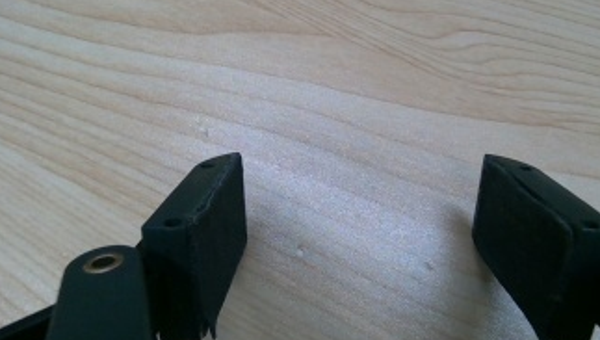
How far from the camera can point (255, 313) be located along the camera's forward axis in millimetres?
97

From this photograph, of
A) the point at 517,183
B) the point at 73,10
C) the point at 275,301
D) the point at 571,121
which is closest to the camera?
the point at 517,183

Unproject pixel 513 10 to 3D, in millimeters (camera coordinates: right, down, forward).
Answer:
(80, -59, 144)

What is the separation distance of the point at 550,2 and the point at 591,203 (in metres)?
0.083

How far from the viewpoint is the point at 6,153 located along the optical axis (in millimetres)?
124

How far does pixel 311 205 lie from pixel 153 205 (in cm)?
4.3

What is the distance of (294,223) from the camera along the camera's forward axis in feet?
0.354

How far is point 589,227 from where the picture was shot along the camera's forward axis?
0.199 ft

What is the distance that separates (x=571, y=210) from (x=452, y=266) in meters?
0.041

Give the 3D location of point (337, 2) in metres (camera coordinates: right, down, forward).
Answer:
(0.014, -0.062, 0.150)

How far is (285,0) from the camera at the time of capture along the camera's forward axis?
0.497ft

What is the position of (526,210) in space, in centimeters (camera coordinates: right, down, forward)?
(4.1, 0.7, 7.1)

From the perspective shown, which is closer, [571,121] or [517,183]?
[517,183]

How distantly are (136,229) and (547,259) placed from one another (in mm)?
96

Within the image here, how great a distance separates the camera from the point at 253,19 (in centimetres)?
14.7

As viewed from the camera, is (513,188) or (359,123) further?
(359,123)

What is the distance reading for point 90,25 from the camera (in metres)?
0.150

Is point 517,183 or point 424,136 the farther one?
point 424,136

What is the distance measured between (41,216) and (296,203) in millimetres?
69

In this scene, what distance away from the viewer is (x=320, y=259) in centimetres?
10.3

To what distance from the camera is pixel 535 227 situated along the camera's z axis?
68 millimetres

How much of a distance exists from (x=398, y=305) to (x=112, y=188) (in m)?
0.083

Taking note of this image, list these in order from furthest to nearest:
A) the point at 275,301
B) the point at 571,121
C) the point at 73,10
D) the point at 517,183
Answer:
1. the point at 73,10
2. the point at 571,121
3. the point at 275,301
4. the point at 517,183
